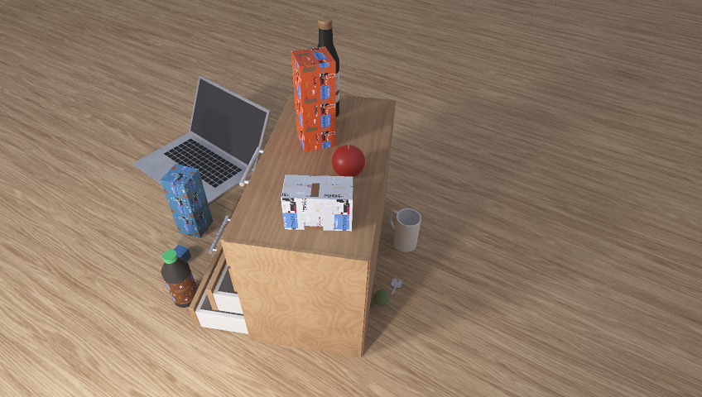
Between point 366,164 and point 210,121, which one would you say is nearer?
point 366,164

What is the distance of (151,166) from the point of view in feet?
4.826

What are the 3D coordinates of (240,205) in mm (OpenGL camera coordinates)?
(-216, -14, -887)

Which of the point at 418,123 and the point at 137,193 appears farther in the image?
the point at 418,123

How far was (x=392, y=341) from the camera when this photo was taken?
3.474 feet

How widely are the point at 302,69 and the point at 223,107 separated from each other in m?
0.713

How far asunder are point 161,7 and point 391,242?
1978 millimetres

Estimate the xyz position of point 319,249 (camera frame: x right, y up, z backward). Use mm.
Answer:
(-55, -90, -802)

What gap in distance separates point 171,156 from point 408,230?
2.758ft

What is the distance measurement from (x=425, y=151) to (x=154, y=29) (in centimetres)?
154.1

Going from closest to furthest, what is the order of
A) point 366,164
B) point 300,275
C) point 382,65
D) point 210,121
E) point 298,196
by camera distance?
point 298,196 < point 300,275 < point 366,164 < point 210,121 < point 382,65

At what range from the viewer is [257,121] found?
4.669 ft

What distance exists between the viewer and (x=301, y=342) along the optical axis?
102.3 centimetres

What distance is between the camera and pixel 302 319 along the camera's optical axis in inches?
37.51

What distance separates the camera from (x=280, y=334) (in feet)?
3.321

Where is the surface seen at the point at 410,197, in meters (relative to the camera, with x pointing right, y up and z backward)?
(0.184, 0.004, -1.411)

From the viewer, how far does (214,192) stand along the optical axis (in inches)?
54.77

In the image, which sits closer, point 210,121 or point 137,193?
point 137,193

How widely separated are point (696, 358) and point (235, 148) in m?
1.366

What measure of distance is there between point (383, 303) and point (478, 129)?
863 mm

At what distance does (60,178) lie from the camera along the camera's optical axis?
4.723 ft

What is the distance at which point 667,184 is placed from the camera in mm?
1479

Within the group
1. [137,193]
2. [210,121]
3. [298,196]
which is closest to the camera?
[298,196]
